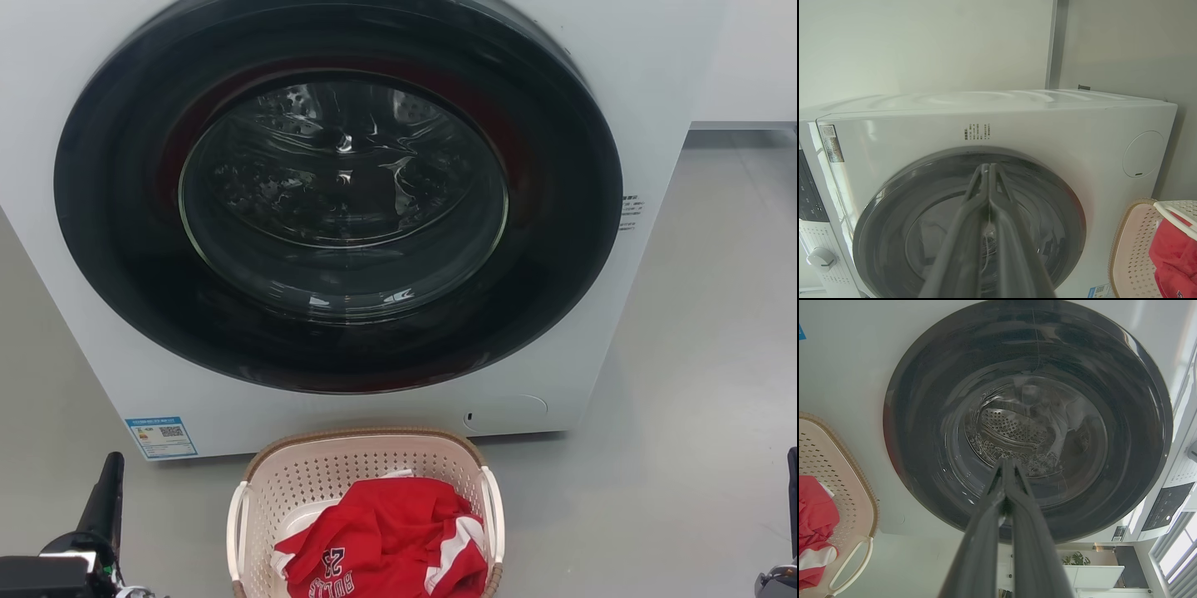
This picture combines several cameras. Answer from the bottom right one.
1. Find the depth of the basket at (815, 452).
Somewhere near 37.3 centimetres.
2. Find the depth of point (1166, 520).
Somewhere near 47.7 centimetres.
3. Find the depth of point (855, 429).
Somewhere near 40.0 centimetres.
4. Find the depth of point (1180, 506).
Somewhere near 44.5 centimetres.
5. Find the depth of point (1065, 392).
Somewhere near 32.3 centimetres.
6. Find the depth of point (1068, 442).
Somewhere near 39.4 centimetres.
